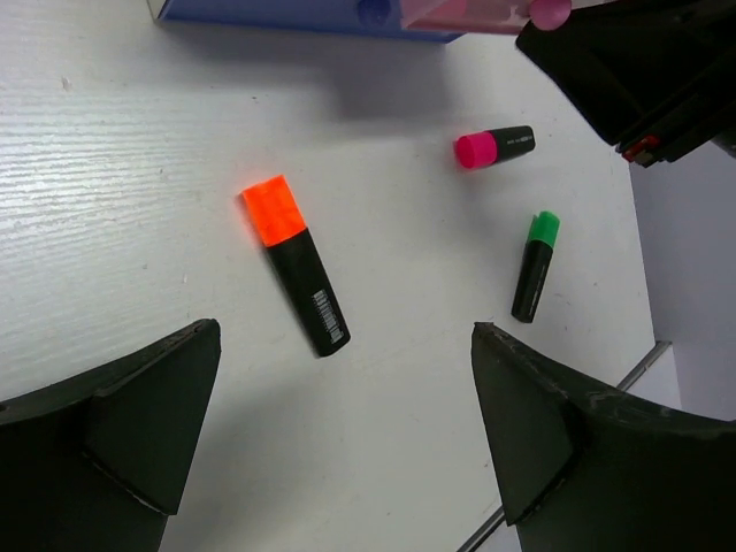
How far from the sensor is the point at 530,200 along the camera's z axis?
0.426 metres

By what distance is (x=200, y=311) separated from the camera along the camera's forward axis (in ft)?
0.743

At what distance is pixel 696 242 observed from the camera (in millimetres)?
584

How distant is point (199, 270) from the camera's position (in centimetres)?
22.7

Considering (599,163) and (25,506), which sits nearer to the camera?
(25,506)

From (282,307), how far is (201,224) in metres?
0.063

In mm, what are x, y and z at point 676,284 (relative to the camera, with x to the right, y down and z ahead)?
(437, 6, 614)

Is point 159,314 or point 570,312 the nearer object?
point 159,314

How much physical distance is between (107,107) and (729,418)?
2.634ft

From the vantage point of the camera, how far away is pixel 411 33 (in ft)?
1.048

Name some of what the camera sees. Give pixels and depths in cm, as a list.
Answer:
- green highlighter (534, 265): 40.5 cm
- grained white table (138, 173): 21.1 cm
- pink highlighter (496, 147): 36.7 cm
- orange highlighter (297, 278): 24.8 cm

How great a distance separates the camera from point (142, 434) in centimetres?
9.8

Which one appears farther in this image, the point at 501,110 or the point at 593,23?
the point at 501,110

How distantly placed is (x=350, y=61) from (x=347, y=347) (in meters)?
0.186

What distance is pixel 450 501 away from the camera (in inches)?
13.39

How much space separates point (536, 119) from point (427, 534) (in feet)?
1.251

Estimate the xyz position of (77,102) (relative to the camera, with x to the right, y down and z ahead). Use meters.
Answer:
(-0.124, -0.078, 0.196)

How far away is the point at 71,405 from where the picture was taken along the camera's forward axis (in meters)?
0.078
